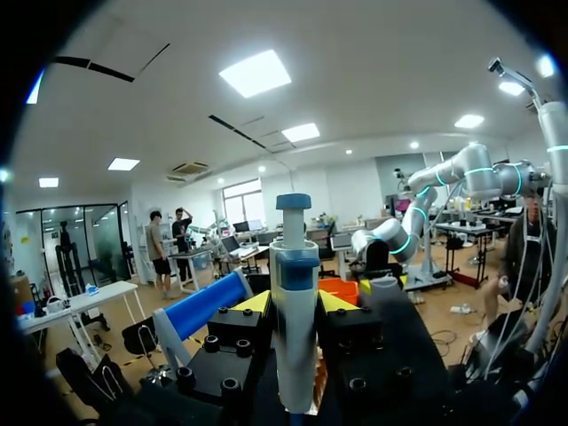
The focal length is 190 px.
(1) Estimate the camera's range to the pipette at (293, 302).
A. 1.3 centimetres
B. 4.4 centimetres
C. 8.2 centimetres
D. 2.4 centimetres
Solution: C.
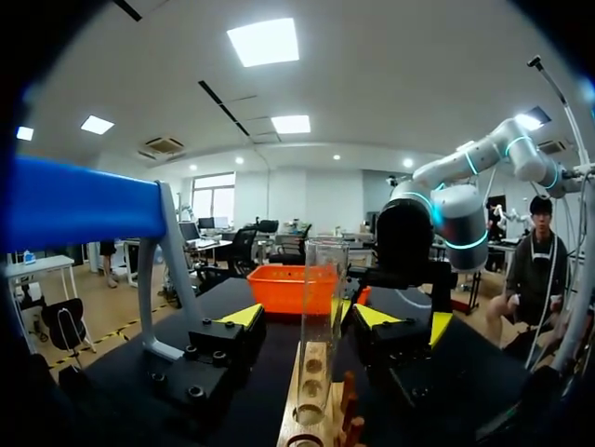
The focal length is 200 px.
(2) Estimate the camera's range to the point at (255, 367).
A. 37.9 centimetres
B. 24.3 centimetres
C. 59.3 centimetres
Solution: B.
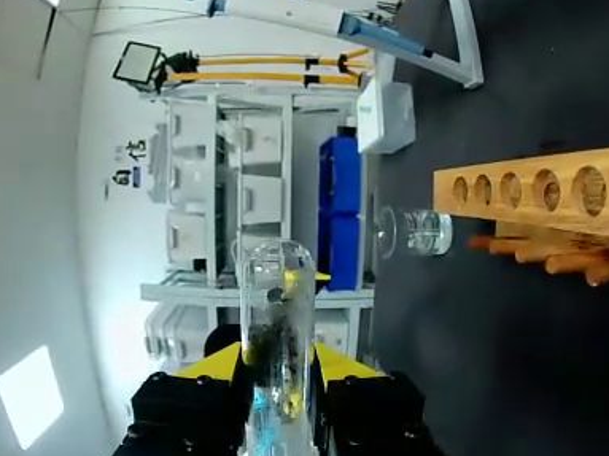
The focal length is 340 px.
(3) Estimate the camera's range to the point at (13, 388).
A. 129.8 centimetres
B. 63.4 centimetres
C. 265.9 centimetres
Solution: A.
